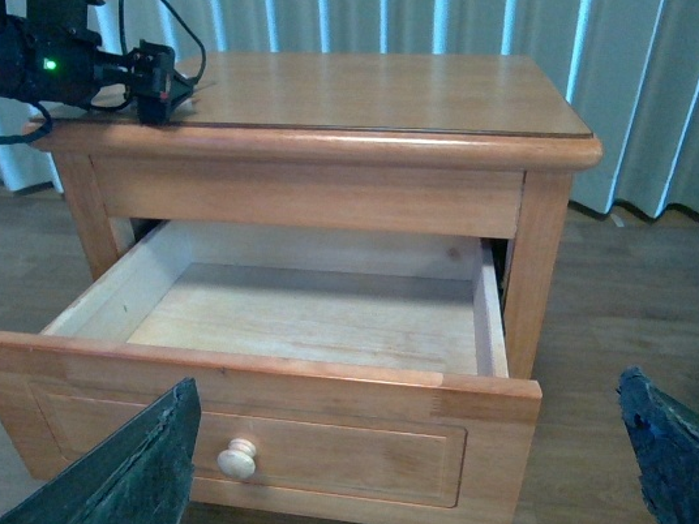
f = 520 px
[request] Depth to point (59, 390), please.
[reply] Approximately 349 millimeters.
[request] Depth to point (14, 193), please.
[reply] Approximately 1545 millimeters.
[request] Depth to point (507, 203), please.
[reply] Approximately 419 millimeters.
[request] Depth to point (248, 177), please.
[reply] Approximately 446 millimeters.
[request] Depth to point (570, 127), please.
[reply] Approximately 405 millimeters.
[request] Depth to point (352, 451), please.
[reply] Approximately 329 millimeters.
